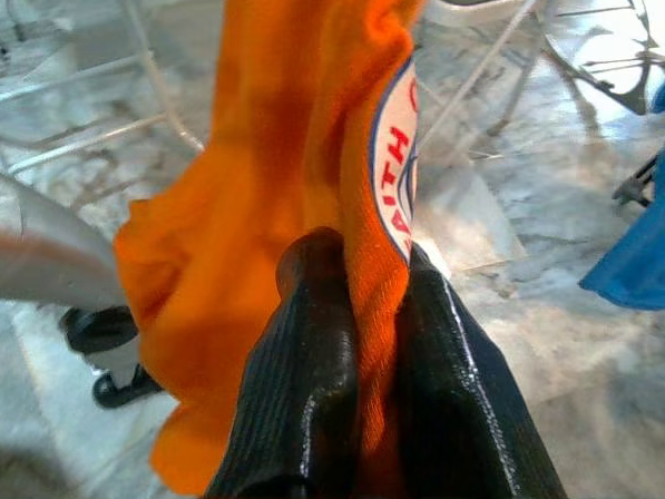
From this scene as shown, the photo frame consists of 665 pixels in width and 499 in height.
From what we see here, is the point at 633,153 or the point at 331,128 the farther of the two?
the point at 633,153

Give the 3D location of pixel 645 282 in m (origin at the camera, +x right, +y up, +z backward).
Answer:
(0.539, -0.057, -0.784)

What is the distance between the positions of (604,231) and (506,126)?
383 millimetres

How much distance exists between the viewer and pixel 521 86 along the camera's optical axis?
1.159m

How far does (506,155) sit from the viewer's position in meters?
1.205

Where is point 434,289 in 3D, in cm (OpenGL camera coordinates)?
(1.5, -0.6, -6.5)

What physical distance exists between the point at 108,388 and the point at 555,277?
0.928m

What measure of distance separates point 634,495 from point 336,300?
39.83 inches

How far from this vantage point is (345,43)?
0.217ft

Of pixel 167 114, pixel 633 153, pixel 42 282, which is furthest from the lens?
pixel 633 153

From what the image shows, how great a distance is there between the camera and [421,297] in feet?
0.210

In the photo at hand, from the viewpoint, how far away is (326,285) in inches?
2.53

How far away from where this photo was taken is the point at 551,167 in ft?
3.934

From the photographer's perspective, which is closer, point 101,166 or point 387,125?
point 387,125

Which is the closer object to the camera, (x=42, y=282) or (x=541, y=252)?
(x=42, y=282)

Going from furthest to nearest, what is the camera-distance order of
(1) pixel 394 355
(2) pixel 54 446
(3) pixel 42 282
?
(2) pixel 54 446
(3) pixel 42 282
(1) pixel 394 355

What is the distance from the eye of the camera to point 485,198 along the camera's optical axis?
111.5 centimetres

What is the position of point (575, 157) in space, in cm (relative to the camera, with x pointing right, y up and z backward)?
(65.9, 25.0, -123.0)

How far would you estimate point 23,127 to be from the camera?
109.0 cm

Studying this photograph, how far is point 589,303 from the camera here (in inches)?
38.95

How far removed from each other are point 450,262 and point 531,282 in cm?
18.4

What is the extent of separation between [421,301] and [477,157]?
1208 mm

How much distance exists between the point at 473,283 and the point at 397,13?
967mm
